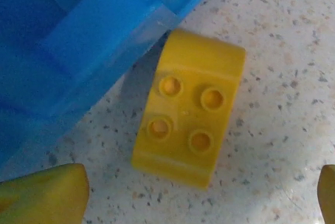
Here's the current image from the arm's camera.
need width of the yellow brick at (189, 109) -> 3.1 centimetres
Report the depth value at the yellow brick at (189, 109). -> 10.8 centimetres
